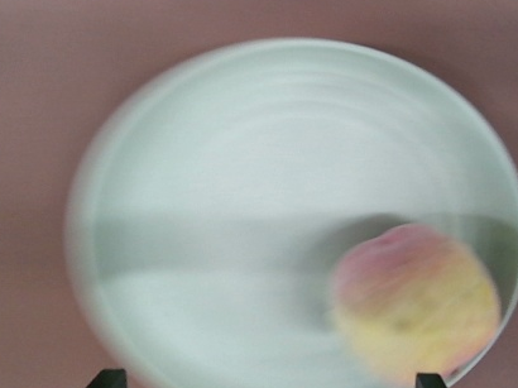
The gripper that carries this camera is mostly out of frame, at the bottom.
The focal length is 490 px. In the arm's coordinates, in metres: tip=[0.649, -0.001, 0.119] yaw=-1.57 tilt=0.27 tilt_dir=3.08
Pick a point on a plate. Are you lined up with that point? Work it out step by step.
Plate: at (267, 156)
Spot straight below the gripper: (289, 234)
Gap right in the picture ≈ -0.011 m
Gap up in the picture ≈ 0.045 m
Picture right, in the arm's axes = (cos(yaw), sin(yaw)) = (cos(-1.57), sin(-1.57)) = (0.001, -1.000)
Picture up, in the arm's axes = (-sin(yaw), cos(yaw)) = (1.000, 0.001)
Move = gap right × picture right + gap up × picture up = -0.011 × (0.001, -1.000) + 0.045 × (1.000, 0.001) = (0.045, 0.011) m
Target = tip + move = (0.649, -0.001) + (0.045, 0.011) = (0.694, 0.010) m
Distance to move = √(0.045² + 0.011²) = 0.046 m
Lined up (within 0.02 m)? 0.046 ≥ 0.02, so no
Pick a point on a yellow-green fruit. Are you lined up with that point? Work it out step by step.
Yellow-green fruit: at (412, 292)
Spot straight below the gripper: (289, 234)
Gap right in the picture ≈ 0.056 m
Gap up in the picture ≈ 0.000 m
Picture right, in the arm's axes = (cos(yaw), sin(yaw)) = (cos(-1.57), sin(-1.57)) = (0.001, -1.000)
Picture up, in the arm's axes = (-sin(yaw), cos(yaw)) = (1.000, 0.001)
Move = gap right × picture right + gap up × picture up = 0.056 × (0.001, -1.000) + 0.000 × (1.000, 0.001) = (0.000, -0.056) m
Target = tip + move = (0.649, -0.001) + (0.000, -0.056) = (0.649, -0.057) m
Distance to move = √(0.000² + (-0.056)²) = 0.056 m
Lined up (within 0.02 m)? 0.056 ≥ 0.02, so no
